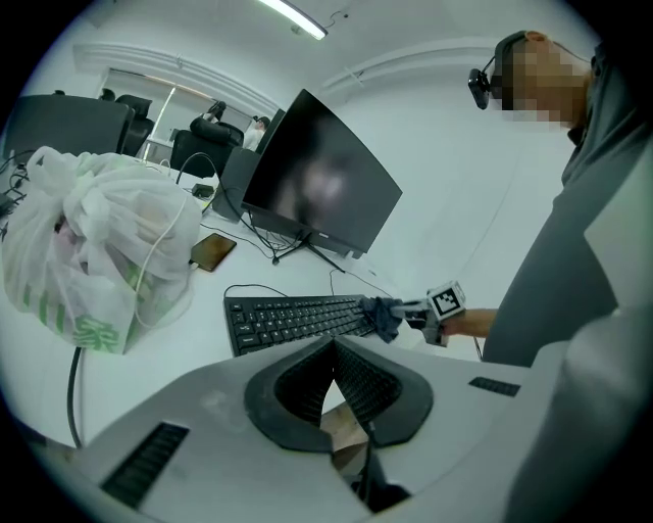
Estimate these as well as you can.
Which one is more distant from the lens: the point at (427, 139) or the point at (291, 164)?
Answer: the point at (427, 139)
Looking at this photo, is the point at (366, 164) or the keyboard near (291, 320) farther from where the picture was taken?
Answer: the point at (366, 164)
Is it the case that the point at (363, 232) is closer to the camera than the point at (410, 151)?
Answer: yes
